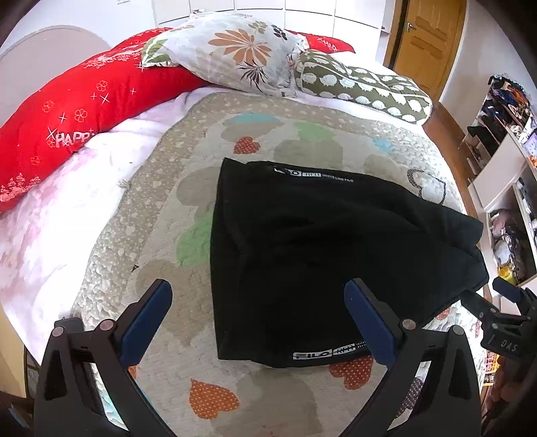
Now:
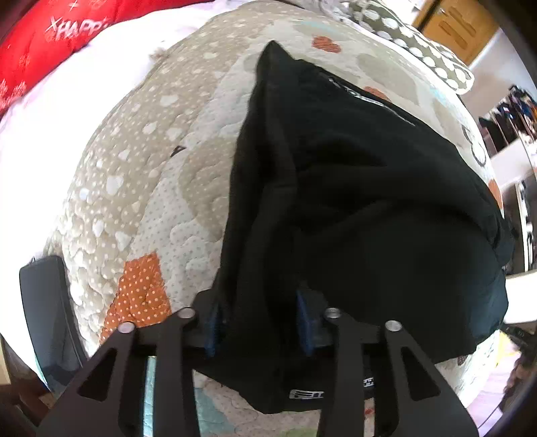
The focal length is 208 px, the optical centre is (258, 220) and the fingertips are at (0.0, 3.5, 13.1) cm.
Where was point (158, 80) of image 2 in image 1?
[125, 211]
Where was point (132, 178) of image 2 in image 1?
[114, 282]
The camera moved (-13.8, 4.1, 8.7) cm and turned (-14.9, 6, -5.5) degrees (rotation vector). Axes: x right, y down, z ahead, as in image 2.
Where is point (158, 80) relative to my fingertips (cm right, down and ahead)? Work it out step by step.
In image 1: (125, 211)
Lens distortion: too large to triangulate
Estimated depth: about 16.7 cm
Right of the camera: about -10.8 cm
Down from the camera: about -15.1 cm
Offset = (right, down, depth) - fingertips = (-10.8, -15.1, 16.7) - (0.0, 3.5, 13.1) = (-10.8, -18.6, 3.6) cm
Would closing now pinch that exact spot? no
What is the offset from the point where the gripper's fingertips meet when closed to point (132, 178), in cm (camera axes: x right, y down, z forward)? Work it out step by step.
In image 1: (114, 282)
Lens distortion: too large to triangulate
Estimated depth: about 13.8 cm
Right of the camera: about -9.9 cm
Down from the camera: about -3.3 cm
Offset = (right, down, depth) - fingertips = (-9.9, -3.3, 13.8) - (0.0, 3.5, 13.1) = (-9.9, -6.8, 0.7) cm
Would closing now pinch that exact spot? no
